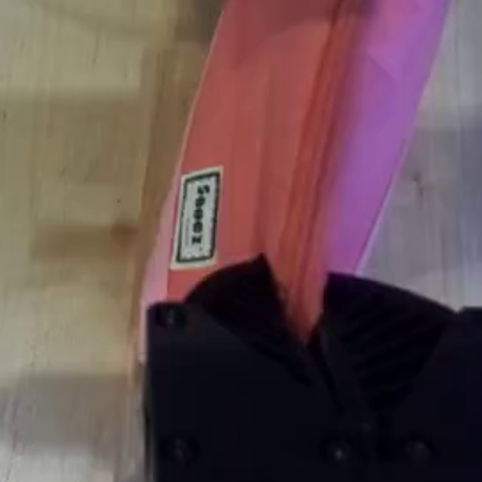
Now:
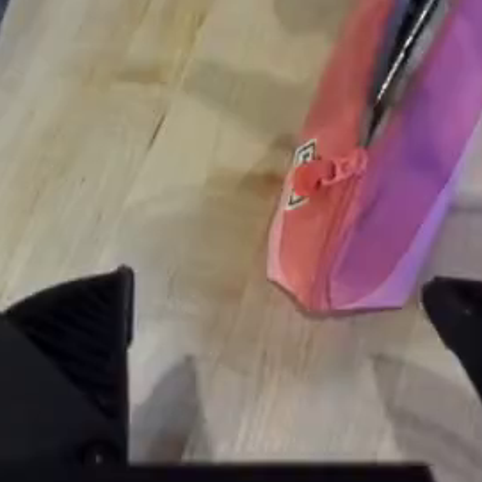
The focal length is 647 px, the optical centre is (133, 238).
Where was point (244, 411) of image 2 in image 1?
out of view
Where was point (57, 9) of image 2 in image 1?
out of view
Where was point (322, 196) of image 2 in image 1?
moved
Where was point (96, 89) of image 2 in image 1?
out of view
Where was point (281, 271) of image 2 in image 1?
hidden
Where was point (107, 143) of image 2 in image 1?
out of view
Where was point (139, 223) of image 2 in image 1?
out of view
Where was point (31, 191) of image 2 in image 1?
out of view
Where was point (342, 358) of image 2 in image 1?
hidden
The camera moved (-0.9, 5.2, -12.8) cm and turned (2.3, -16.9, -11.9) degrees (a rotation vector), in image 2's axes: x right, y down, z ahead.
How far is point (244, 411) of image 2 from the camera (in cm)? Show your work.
Match in image 1: out of view, so can't triangulate
Depth ~ 34.9 cm
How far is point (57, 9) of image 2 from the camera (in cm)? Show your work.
Match in image 1: out of view, so can't triangulate
Depth ~ 49.7 cm
